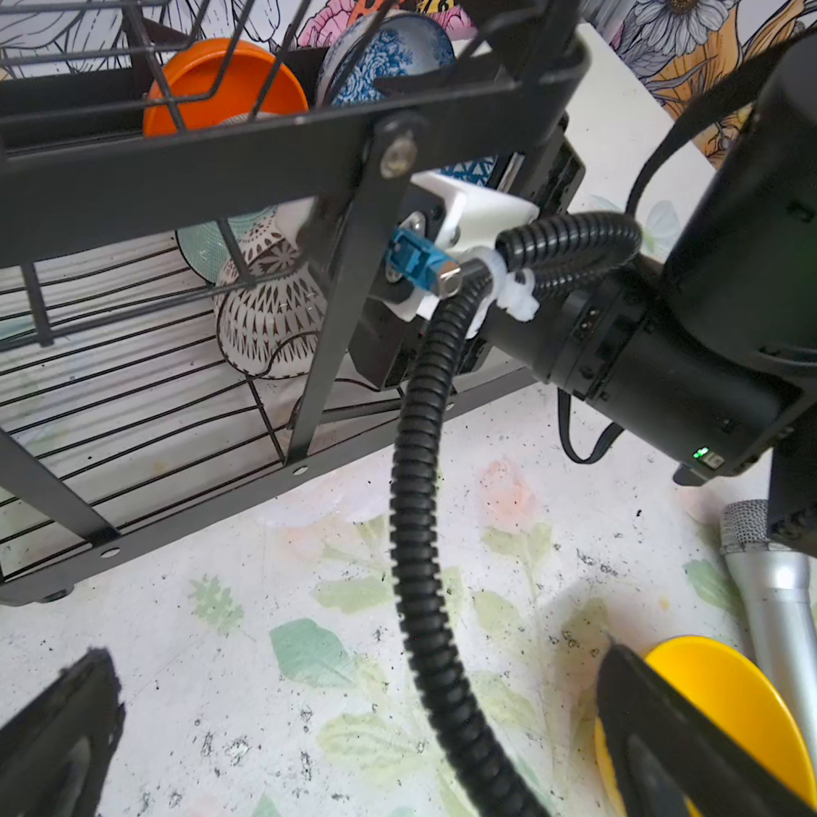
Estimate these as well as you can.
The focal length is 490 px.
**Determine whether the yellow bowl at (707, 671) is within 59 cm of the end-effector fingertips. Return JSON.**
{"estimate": true}

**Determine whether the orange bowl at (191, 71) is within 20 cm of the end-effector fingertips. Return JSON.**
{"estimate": false}

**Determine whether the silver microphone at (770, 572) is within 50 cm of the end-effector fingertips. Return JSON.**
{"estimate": true}

